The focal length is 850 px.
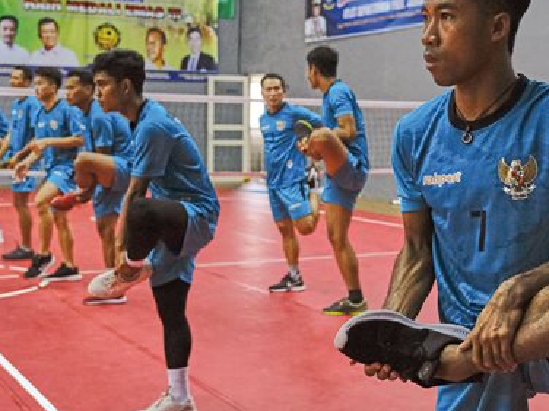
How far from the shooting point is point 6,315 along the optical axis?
6.71 metres

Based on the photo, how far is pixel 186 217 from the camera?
4.14 metres

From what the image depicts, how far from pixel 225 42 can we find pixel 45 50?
4558 millimetres

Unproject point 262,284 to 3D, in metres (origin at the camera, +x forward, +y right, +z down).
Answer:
(8.09, -0.12, 0.76)

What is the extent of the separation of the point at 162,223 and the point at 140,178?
32 centimetres

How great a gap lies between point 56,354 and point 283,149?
9.87 ft

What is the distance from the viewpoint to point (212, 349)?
19.0 feet

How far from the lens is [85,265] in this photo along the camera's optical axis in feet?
29.8

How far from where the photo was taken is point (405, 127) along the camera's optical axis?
7.39 feet

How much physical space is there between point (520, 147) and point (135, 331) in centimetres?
467

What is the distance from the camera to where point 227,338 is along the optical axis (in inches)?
239

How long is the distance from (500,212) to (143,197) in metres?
2.46

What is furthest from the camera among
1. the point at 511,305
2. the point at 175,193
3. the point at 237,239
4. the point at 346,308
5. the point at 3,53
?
the point at 3,53

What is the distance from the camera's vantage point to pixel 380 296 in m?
7.64

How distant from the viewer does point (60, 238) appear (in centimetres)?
822

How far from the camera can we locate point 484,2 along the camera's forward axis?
1.98 m

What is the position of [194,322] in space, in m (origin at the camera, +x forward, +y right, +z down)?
(6.56, -0.62, 0.91)

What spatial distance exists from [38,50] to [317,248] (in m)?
11.0

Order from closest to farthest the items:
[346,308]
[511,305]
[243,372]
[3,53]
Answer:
1. [511,305]
2. [243,372]
3. [346,308]
4. [3,53]

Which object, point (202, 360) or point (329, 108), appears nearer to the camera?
point (202, 360)

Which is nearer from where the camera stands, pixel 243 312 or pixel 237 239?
pixel 243 312

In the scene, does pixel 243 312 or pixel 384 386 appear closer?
pixel 384 386

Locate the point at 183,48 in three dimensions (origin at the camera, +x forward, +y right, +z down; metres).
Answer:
(20.59, -2.20, -3.78)
